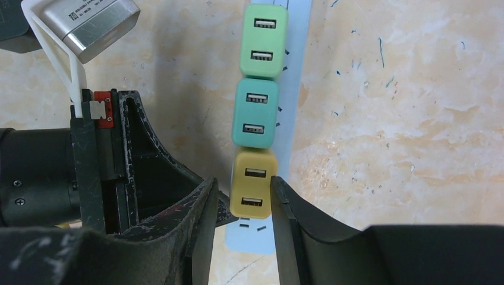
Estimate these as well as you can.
Looking at the image, the power strip is positioned relative to the yellow plastic plug adapter @ (256, 163) in this vertical direction: down.
Relative to the power strip @ (249, 233), the teal adapter @ (256, 99) is, in the camera's directions, 0.5 cm to the right, 9.8 cm up and 6.0 cm back.
